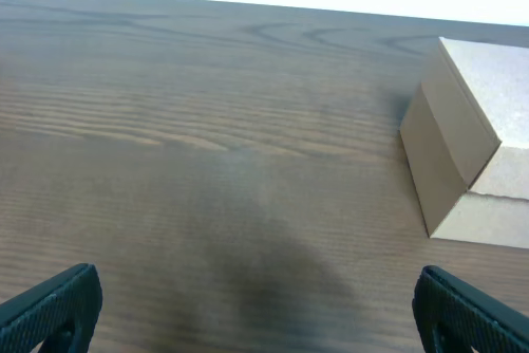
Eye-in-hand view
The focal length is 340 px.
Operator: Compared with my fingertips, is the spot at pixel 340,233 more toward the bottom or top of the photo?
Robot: top
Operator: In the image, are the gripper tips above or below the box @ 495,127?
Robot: below
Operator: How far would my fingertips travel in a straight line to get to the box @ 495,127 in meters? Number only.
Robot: 0.186
